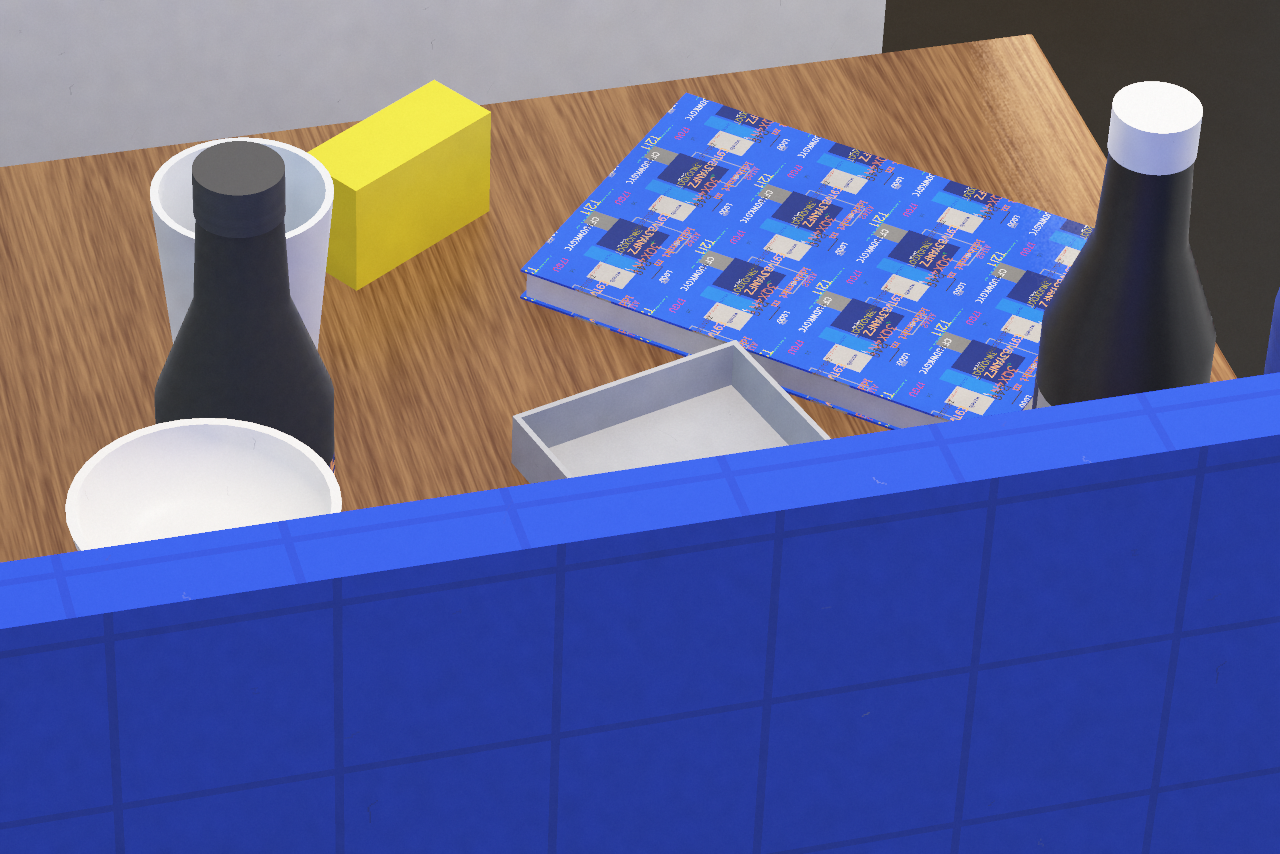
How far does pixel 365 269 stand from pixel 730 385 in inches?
6.13

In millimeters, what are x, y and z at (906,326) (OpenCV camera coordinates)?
(103, -39, 1770)

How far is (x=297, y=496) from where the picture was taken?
1.363m

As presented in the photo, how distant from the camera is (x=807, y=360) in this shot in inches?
68.97

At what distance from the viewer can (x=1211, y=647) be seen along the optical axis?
3.302 ft

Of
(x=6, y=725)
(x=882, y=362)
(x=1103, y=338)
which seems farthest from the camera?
(x=882, y=362)

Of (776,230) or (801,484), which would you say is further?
(776,230)

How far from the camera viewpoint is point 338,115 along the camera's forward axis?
84.63 inches

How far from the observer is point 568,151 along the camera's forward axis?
1878 millimetres

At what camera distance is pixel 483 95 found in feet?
7.103

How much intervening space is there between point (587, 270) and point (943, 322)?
141mm

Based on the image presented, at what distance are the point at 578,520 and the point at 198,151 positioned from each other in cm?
76.6

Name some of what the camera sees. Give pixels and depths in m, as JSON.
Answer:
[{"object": "block", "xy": [405, 181], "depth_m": 1.791}]

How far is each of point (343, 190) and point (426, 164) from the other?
0.130 ft

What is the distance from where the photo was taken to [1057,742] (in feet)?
3.321

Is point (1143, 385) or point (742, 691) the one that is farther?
point (1143, 385)

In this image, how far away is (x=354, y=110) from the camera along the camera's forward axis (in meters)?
2.150

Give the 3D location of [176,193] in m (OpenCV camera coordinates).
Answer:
(-0.171, -0.086, 1.682)
